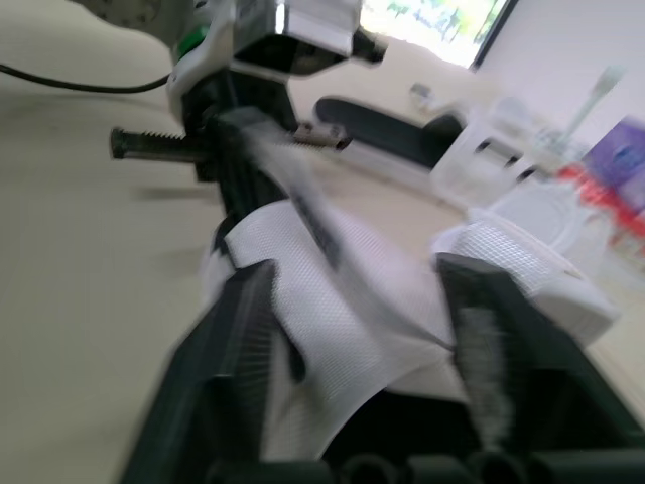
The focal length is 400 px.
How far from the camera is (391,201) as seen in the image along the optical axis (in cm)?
31.2

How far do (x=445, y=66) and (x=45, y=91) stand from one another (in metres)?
0.660

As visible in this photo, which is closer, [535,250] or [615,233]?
[535,250]

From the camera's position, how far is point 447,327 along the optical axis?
106 millimetres

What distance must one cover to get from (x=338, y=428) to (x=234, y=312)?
1.79 inches

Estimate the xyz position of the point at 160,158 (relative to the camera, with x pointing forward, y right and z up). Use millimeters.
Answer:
(198, -82, 44)

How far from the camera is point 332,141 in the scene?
0.778 feet

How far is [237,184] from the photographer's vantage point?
0.607ft

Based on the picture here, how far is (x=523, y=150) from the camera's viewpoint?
1.010 feet

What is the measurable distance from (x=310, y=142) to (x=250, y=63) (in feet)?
0.207

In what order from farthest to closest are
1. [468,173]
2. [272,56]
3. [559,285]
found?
[468,173], [272,56], [559,285]

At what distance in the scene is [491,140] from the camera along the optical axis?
1.003 ft

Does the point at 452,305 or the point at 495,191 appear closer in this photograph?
the point at 452,305

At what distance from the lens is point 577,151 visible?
1.712 ft

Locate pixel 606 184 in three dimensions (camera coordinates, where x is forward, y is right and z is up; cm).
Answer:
(44.0, 32.0, 7.0)

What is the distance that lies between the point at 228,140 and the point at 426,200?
194 mm

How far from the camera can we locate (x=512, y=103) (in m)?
0.436

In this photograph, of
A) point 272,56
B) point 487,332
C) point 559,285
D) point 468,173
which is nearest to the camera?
point 487,332

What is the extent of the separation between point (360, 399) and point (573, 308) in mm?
72

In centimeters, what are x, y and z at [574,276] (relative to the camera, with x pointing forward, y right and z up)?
(12.1, 7.8, -1.0)

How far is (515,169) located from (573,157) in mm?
264

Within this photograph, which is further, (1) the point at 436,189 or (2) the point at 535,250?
(1) the point at 436,189

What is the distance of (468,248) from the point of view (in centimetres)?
12.0
